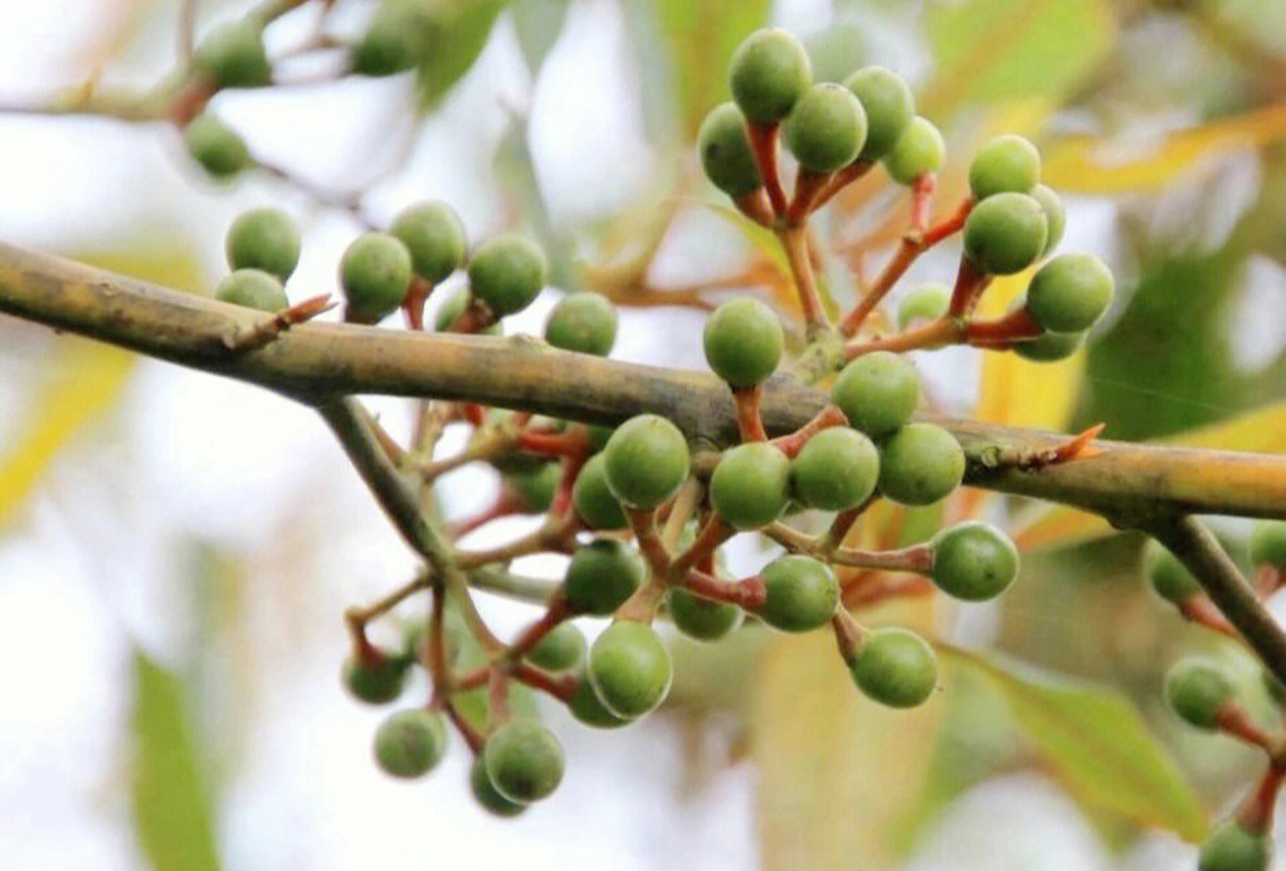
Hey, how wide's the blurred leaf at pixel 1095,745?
1.1 centimetres.
